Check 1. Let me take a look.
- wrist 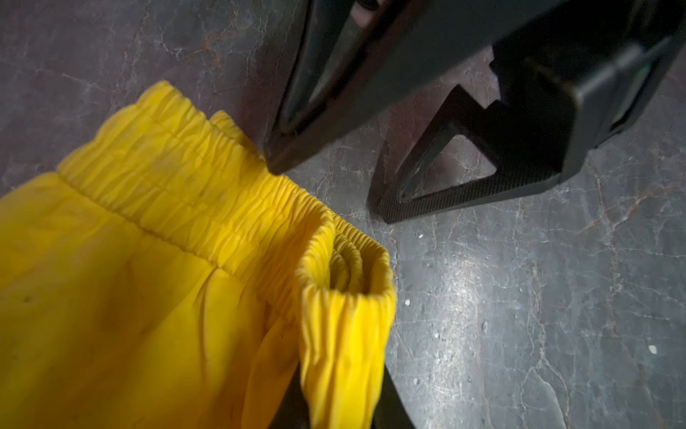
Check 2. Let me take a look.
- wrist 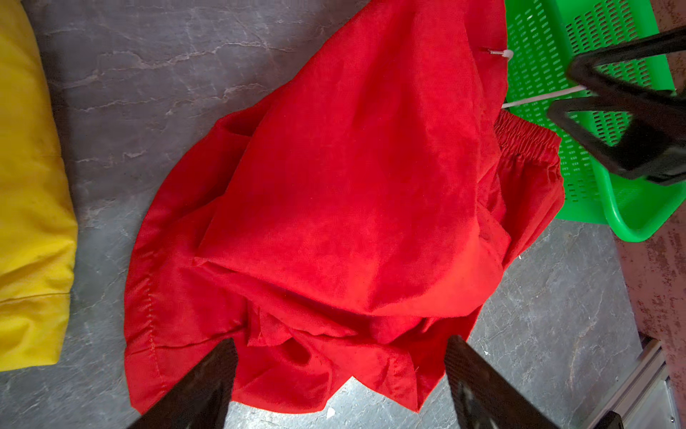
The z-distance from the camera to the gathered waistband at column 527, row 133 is 27.0 cm.
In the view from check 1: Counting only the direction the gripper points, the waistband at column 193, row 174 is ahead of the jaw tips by 6.5 cm.
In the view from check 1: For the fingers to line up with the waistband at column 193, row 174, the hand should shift 7.8 cm to the left.
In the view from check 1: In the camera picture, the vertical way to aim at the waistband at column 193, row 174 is up.
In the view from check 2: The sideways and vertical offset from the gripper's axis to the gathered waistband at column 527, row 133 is 21.3 cm to the right and 4.1 cm up.
